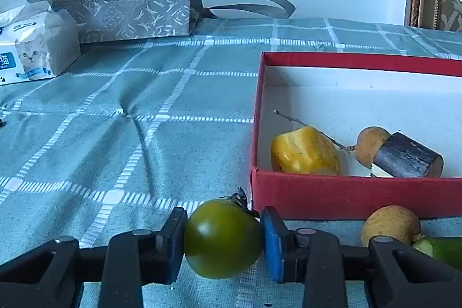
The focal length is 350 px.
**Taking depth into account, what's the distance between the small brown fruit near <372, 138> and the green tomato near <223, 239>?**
About 131 millimetres apart.

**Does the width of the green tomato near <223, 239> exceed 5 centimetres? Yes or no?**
no

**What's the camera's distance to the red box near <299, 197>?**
Approximately 178 millimetres.

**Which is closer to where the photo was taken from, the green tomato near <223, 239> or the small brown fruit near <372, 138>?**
The green tomato is nearer the lens.

